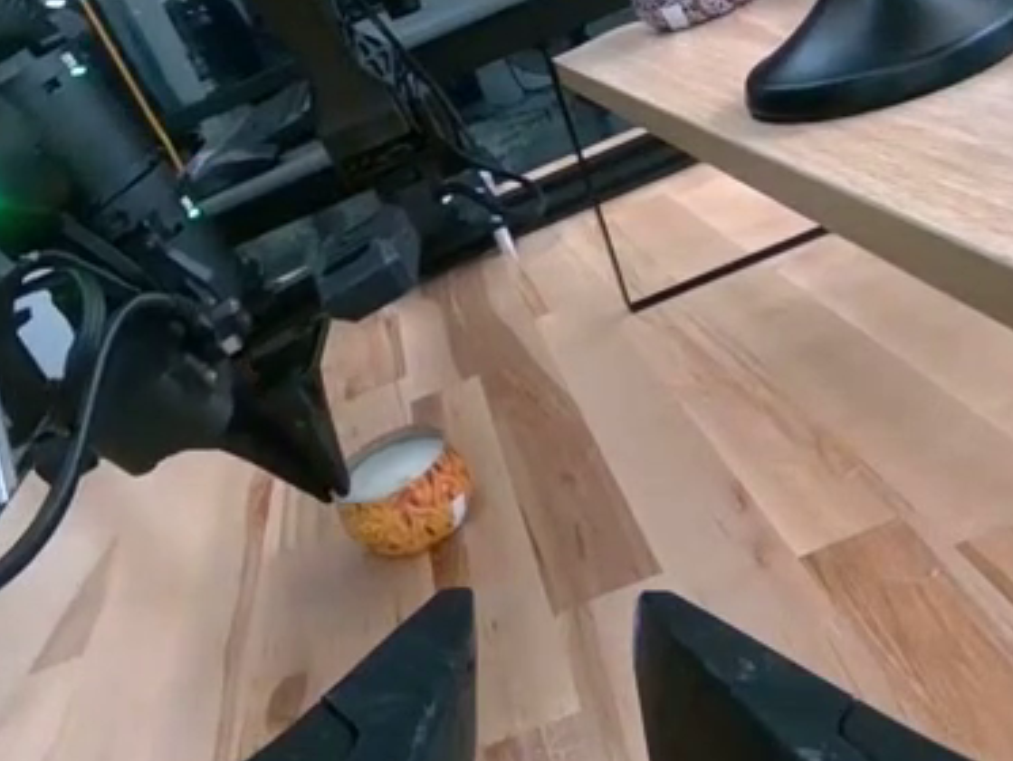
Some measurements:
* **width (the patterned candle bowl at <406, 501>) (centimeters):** 6.1
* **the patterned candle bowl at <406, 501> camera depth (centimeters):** 38.7
